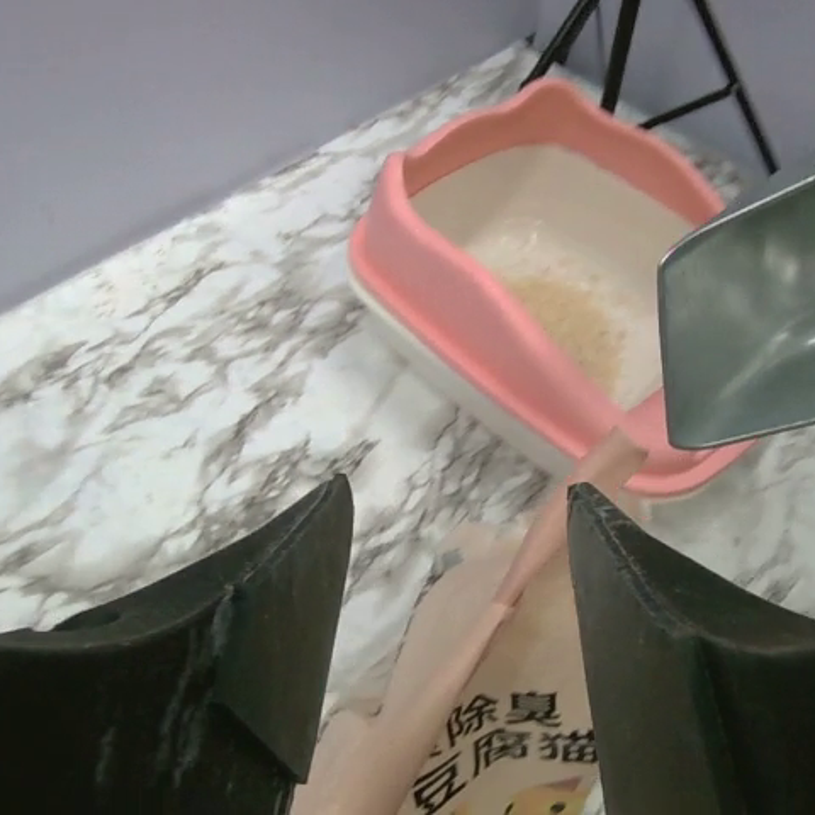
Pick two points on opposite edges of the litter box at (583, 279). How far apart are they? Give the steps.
Physical size ≈ 28.4 cm
Opposite edges: (479, 418), (679, 154)
Size in pixels = √((679 − 479)² + (418 − 154)²) = 331 px
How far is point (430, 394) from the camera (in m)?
0.583
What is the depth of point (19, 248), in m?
0.575
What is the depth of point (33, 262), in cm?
59.2
